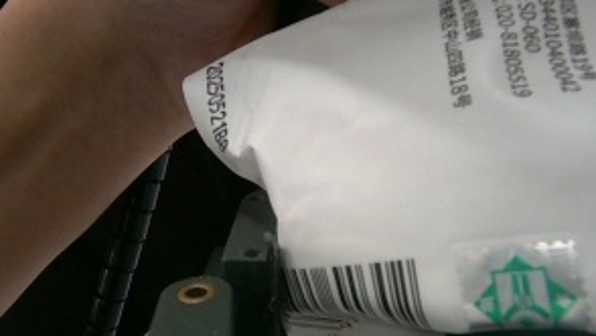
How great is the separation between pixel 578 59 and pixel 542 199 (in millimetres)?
24

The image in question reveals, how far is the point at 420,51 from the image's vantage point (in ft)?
0.262

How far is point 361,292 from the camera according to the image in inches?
2.84

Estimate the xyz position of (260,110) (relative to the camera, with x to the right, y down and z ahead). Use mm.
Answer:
(-7, -11, 89)

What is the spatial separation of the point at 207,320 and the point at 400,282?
30 millimetres

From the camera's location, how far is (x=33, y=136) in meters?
0.151

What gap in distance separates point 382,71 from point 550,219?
3.8cm

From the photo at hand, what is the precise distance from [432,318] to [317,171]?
3.2cm

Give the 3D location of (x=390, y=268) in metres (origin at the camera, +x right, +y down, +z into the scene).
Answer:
(0.015, 0.016, 0.070)

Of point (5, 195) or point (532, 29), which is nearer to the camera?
point (532, 29)

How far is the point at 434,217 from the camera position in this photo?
68mm

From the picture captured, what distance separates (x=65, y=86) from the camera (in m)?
0.147

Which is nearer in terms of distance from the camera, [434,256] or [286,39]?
[434,256]

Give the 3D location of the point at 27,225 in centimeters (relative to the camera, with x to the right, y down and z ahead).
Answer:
(-10.0, 2.1, 16.3)

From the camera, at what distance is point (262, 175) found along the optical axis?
0.287 feet

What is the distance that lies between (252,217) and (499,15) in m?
0.059

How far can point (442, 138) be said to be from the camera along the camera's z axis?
72 millimetres

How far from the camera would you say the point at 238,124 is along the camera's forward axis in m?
0.090

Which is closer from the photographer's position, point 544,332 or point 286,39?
point 544,332

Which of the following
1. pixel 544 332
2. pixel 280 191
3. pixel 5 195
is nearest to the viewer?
pixel 544 332

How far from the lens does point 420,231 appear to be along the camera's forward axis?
0.225 ft

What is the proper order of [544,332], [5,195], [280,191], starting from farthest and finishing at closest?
[5,195], [280,191], [544,332]

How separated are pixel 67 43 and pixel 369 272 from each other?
12.3cm
